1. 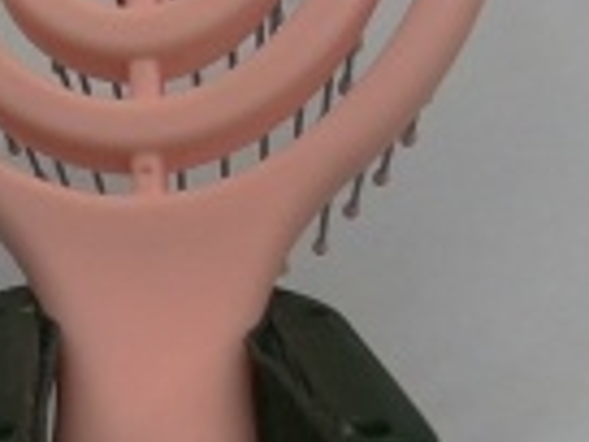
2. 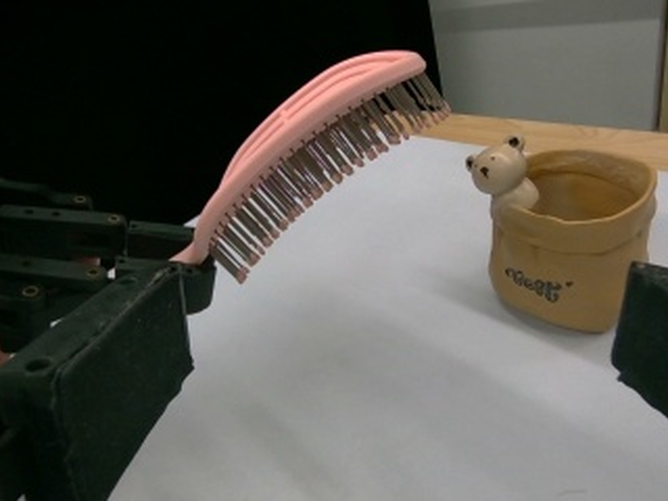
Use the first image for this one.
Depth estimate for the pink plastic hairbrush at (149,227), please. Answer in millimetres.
80
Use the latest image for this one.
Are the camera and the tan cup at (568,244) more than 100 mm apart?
Yes.
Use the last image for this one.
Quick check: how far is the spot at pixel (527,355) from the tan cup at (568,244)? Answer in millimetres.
69
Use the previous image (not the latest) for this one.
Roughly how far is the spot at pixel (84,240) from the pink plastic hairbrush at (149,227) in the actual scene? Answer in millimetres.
6
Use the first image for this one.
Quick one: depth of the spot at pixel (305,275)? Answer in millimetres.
206
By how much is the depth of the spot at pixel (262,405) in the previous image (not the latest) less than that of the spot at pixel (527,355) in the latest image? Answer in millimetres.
161
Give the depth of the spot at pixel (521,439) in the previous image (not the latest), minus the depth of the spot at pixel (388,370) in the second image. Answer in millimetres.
-73
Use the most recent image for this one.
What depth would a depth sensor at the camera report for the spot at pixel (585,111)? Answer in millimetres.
1344
